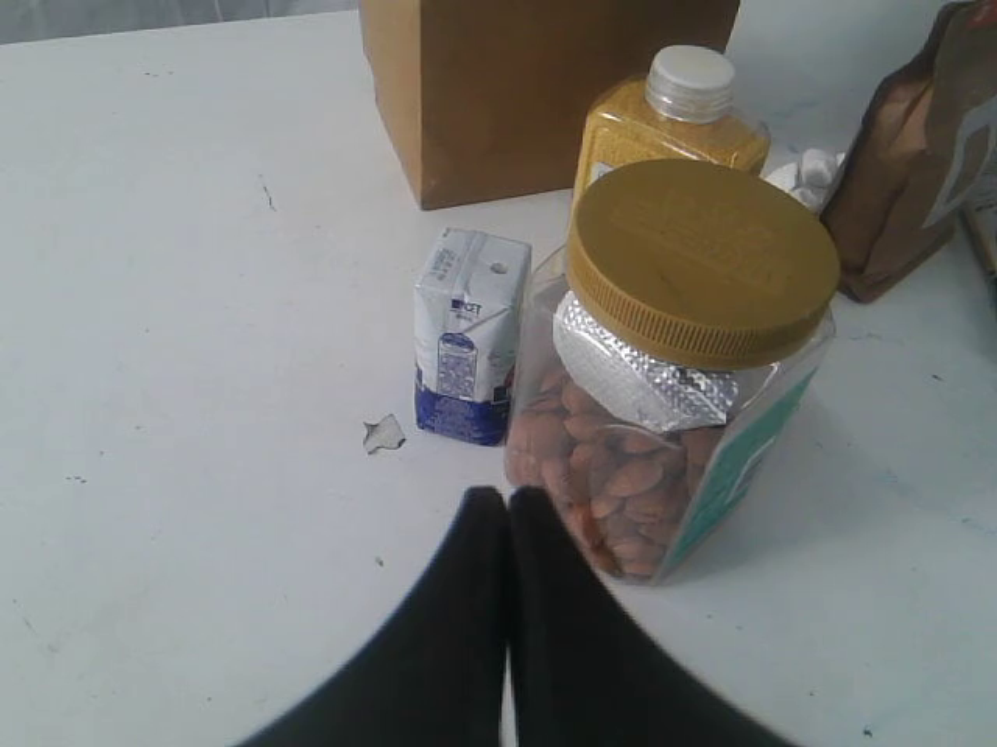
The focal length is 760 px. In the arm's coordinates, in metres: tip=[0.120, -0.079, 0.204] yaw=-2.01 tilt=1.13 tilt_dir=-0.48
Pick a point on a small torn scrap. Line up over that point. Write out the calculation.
Small torn scrap: at (380, 431)
Going straight down, the gripper lands: below the picture
Offset right in the picture ≈ -0.041 m
Offset up in the picture ≈ 0.174 m
Picture right, in the arm's axes = (cos(yaw), sin(yaw)) = (cos(-2.01), sin(-2.01)) = (-0.425, -0.905)
Picture up, in the arm's axes = (-sin(yaw), cos(yaw)) = (0.905, -0.425)
Move = offset right * picture right + offset up * picture up = -0.041 * (-0.425, -0.905) + 0.174 * (0.905, -0.425) = (0.175, -0.037) m
Target = tip + move = (0.120, -0.079) + (0.175, -0.037) = (0.295, -0.116) m
Distance to move = sqrt(0.175^2 + (-0.037)^2) = 0.179 m
Lined up already (within 0.02 m)? 0.179 >= 0.02, so no
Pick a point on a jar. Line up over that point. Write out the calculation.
Jar: at (684, 357)
Going straight down, the gripper lands: below the picture
Offset right in the picture ≈ 0.065 m
Offset up in the picture ≈ 0.107 m
Picture right, in the arm's axes = (cos(yaw), sin(yaw)) = (cos(-2.01), sin(-2.01)) = (-0.425, -0.905)
Picture up, in the arm's axes = (-sin(yaw), cos(yaw)) = (0.905, -0.425)
Move = offset right * picture right + offset up * picture up = 0.065 * (-0.425, -0.905) + 0.107 * (0.905, -0.425) = (0.069, -0.104) m
Target = tip + move = (0.120, -0.079) + (0.069, -0.104) = (0.189, -0.183) m
Distance to move = sqrt(0.069^2 + (-0.104)^2) = 0.125 m
Lined up already (within 0.02 m)? 0.125 >= 0.02, so no
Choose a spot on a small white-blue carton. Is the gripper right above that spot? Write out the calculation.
Small white-blue carton: at (469, 333)
Going straight down, the gripper lands: below the picture
Offset right in the picture ≈ -0.002 m
Offset up in the picture ≈ 0.169 m
Picture right, in the arm's axes = (cos(yaw), sin(yaw)) = (cos(-2.01), sin(-2.01)) = (-0.425, -0.905)
Picture up, in the arm's axes = (-sin(yaw), cos(yaw)) = (0.905, -0.425)
Move = offset right * picture right + offset up * picture up = -0.002 * (-0.425, -0.905) + 0.169 * (0.905, -0.425) = (0.154, -0.070) m
Target = tip + move = (0.120, -0.079) + (0.154, -0.070) = (0.274, -0.149) m
Distance to move = sqrt(0.154^2 + (-0.070)^2) = 0.169 m
Lined up (within 0.02 m)? 0.169 >= 0.02, so no
